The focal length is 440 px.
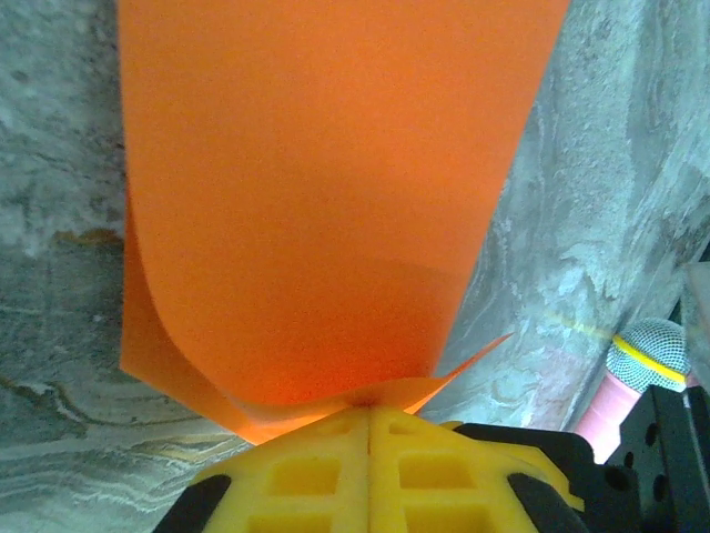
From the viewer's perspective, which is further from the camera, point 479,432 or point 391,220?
point 479,432

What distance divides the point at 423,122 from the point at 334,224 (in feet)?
0.08

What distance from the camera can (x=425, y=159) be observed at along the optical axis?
3.23 inches

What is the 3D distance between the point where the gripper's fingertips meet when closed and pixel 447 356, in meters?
0.06

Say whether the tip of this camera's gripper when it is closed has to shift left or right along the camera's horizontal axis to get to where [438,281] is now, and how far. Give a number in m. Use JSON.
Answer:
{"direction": "right", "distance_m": 0.018}

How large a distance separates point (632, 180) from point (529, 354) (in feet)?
0.32

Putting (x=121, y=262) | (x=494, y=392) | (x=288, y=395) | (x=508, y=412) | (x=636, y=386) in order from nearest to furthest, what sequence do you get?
(x=121, y=262) → (x=288, y=395) → (x=494, y=392) → (x=508, y=412) → (x=636, y=386)

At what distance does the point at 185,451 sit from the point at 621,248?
0.24m

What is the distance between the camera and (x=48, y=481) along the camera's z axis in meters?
0.07

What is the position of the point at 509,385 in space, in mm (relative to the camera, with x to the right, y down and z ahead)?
(70, 56, 205)

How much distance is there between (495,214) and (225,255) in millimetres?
93

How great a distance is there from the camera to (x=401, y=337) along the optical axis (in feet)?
0.35

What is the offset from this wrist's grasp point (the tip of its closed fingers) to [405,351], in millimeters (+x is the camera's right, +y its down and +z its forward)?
(10, -14, 18)

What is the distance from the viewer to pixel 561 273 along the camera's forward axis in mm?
192

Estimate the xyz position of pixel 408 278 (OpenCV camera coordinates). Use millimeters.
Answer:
(11, 2, 96)

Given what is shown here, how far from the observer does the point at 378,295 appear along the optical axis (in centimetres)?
9.2

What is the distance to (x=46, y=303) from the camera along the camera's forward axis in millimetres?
61

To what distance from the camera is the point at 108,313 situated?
0.07 m

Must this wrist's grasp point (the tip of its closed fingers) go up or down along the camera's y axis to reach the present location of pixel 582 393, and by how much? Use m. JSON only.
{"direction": "down", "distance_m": 0.058}

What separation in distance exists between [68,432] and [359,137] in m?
0.07

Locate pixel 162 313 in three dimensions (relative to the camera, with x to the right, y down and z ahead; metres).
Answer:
(-0.029, 0.007, 0.062)

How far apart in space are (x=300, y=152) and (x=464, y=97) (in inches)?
1.44

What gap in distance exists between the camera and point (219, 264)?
0.211ft

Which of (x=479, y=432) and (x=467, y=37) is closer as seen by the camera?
(x=467, y=37)

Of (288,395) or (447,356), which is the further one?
(447,356)

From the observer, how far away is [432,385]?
10.4 centimetres

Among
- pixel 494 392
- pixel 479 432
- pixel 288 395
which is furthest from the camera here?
pixel 494 392
